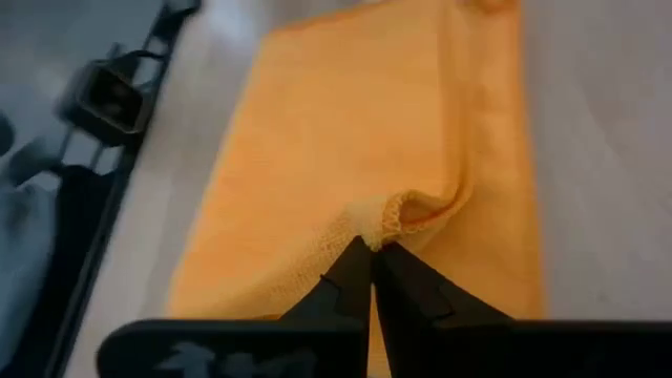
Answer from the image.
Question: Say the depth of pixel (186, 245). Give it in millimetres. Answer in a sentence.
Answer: Along the camera's viewing axis, pixel (186, 245) is 197 millimetres out.

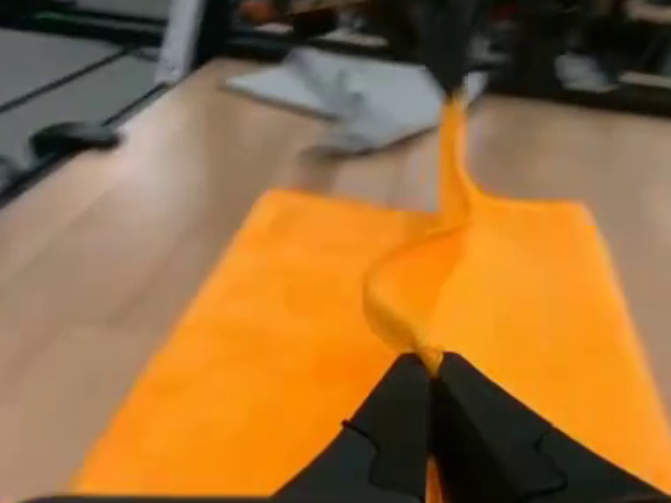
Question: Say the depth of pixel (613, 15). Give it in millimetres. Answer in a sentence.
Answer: Along the camera's viewing axis, pixel (613, 15) is 2060 millimetres out.

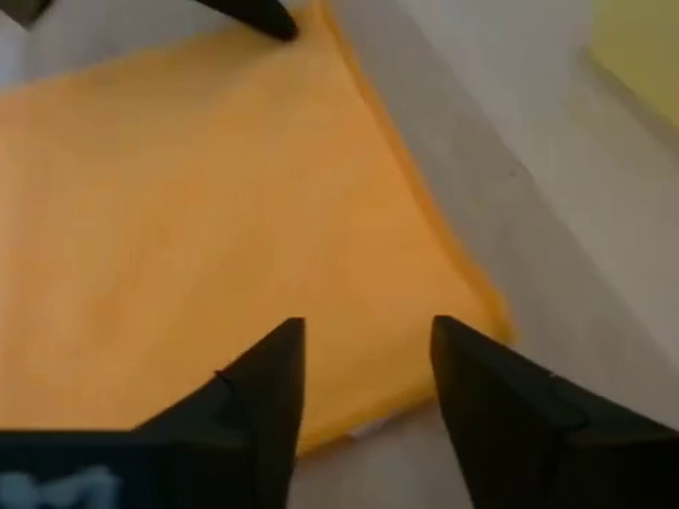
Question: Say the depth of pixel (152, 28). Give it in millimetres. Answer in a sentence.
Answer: Along the camera's viewing axis, pixel (152, 28) is 240 millimetres out.

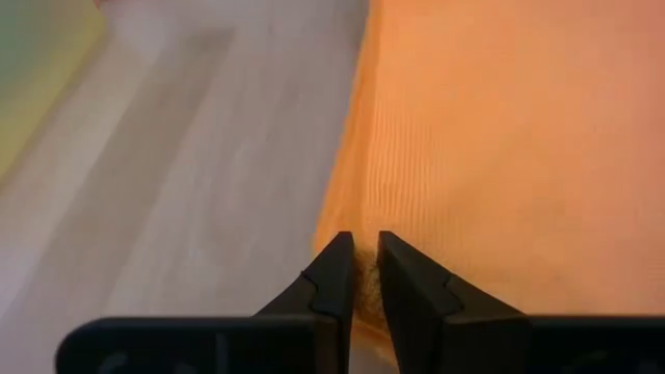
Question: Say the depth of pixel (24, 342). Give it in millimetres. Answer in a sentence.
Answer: Along the camera's viewing axis, pixel (24, 342) is 135 millimetres out.

